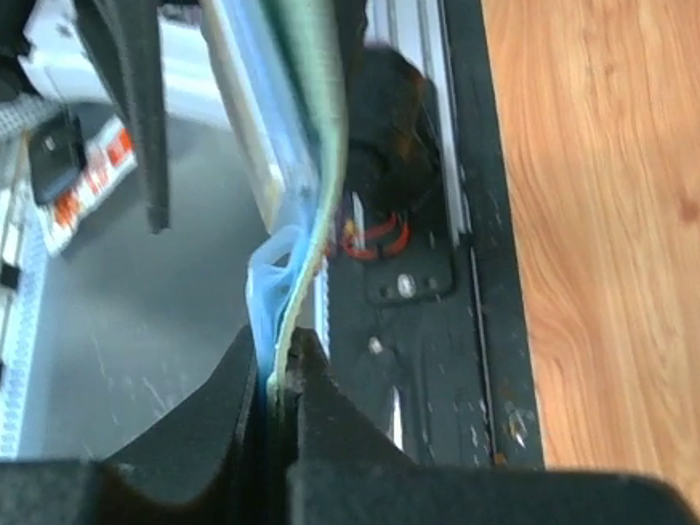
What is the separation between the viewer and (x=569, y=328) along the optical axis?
47.1 cm

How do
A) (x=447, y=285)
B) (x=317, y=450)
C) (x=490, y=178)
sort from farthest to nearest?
1. (x=490, y=178)
2. (x=447, y=285)
3. (x=317, y=450)

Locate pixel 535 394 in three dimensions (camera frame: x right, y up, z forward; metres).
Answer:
(0.123, -0.088, 0.467)

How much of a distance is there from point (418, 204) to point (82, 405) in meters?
0.370

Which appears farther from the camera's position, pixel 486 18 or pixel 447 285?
pixel 486 18

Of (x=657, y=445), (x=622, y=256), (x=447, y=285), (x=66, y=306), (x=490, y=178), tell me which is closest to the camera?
(x=657, y=445)

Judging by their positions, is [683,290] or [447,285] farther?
[447,285]

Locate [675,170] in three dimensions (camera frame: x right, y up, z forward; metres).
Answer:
(0.220, 0.063, 0.478)

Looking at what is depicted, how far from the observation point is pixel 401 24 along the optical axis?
0.639m

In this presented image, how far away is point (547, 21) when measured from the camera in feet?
1.858

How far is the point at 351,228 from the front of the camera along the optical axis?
56.7 cm

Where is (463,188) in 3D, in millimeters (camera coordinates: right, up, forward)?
(90, 60, 556)

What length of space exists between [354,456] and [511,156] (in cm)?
48.5

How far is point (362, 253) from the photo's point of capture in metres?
0.554

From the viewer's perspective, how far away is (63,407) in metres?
0.650

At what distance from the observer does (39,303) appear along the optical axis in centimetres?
72.2

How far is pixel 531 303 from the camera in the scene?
0.489 m

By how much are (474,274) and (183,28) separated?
0.272m

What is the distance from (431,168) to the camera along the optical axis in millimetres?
534

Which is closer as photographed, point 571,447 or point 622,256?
point 571,447

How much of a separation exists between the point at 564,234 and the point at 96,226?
479 mm

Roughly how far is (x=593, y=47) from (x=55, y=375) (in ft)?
1.875

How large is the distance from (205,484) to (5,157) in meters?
0.912
